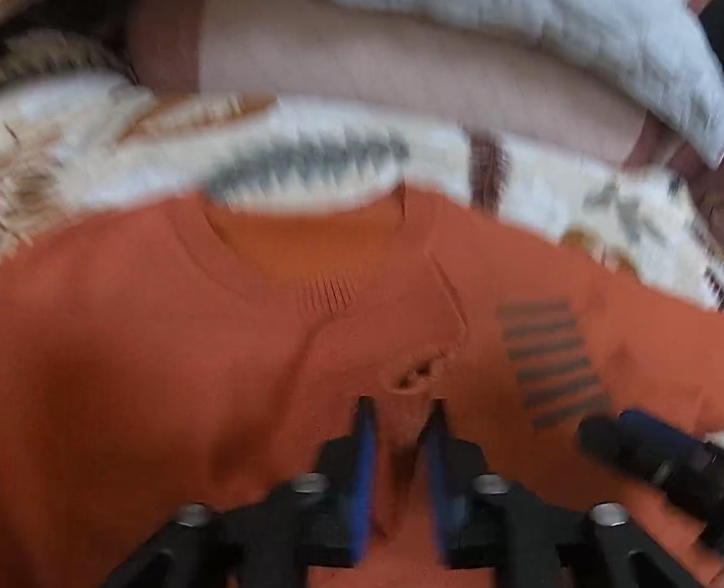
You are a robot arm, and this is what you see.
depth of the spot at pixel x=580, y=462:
19.4 centimeters
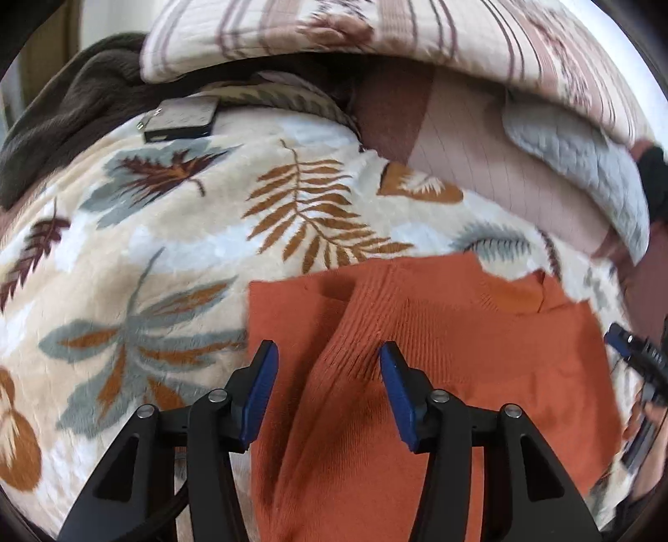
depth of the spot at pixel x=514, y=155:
31.0 centimeters
